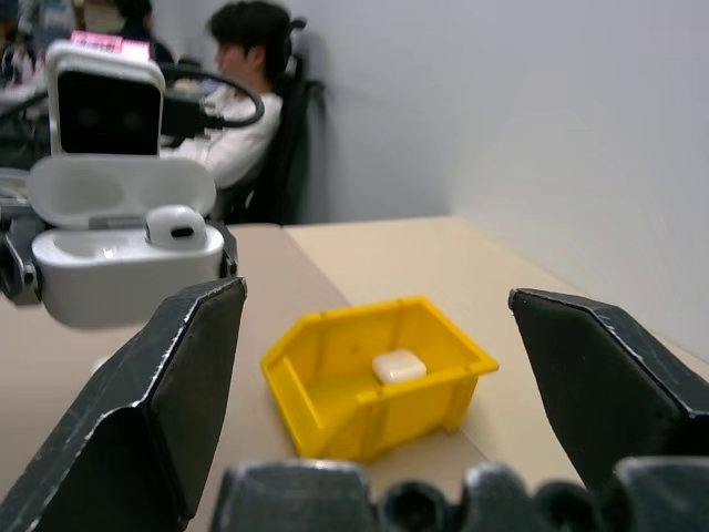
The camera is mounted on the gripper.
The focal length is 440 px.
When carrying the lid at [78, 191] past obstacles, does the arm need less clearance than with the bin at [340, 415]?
Yes
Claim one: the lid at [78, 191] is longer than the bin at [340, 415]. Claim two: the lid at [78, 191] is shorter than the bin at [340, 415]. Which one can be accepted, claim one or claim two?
Claim two
